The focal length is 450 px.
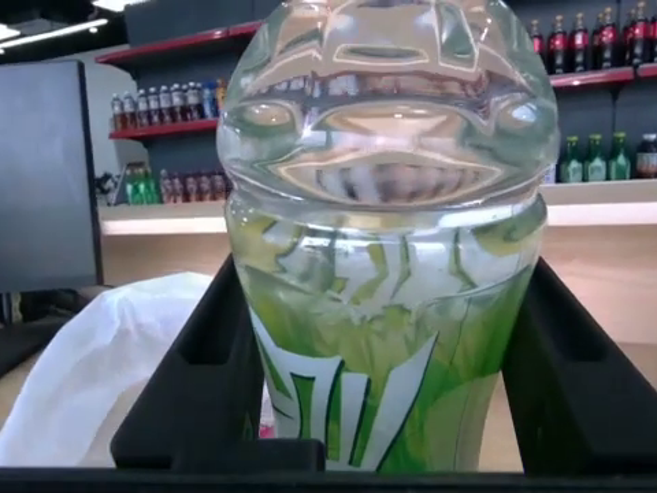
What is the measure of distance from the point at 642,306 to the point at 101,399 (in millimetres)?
553

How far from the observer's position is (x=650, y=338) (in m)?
0.469

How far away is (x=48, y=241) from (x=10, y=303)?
0.240 m

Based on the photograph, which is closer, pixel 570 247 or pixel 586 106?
pixel 570 247

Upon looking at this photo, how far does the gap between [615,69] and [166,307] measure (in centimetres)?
165.2

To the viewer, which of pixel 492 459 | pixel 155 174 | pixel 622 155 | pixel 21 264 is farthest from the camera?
pixel 155 174

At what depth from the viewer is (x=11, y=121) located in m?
0.596

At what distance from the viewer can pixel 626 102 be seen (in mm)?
1578

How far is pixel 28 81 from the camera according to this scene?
584mm

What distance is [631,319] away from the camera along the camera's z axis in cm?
47.4

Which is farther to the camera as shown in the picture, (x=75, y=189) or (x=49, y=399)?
(x=75, y=189)

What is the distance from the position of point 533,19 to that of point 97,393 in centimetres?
175.5

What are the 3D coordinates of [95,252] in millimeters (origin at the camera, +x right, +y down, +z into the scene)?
(-298, 8, 581)

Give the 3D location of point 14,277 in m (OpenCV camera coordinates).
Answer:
(-0.410, 0.040, 0.597)

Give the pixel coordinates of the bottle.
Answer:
[389,273]

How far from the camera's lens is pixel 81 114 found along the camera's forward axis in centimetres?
58.4

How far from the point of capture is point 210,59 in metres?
1.909

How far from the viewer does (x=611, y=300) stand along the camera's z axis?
1.564 feet
